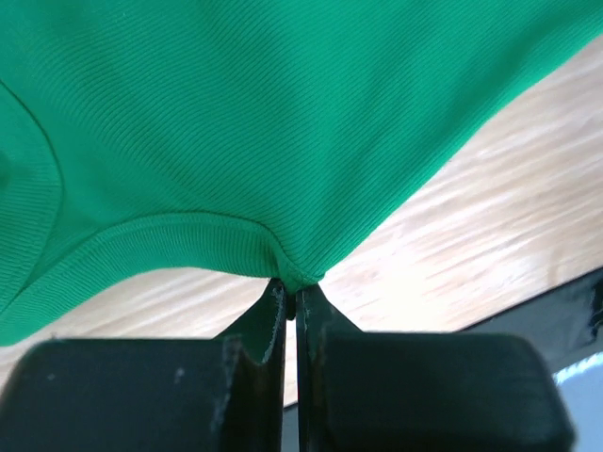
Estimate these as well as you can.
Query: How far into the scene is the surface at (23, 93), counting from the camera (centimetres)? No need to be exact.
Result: Close to 14cm.
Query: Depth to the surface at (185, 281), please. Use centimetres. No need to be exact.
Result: The camera is 20cm from the surface at (185, 281).
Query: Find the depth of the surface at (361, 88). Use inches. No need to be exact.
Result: Approximately 6in.
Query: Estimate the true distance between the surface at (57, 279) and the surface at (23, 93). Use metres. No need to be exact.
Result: About 0.08m apart.
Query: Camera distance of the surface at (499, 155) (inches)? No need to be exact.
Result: Looks like 9in.
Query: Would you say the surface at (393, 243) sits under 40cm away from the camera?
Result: yes
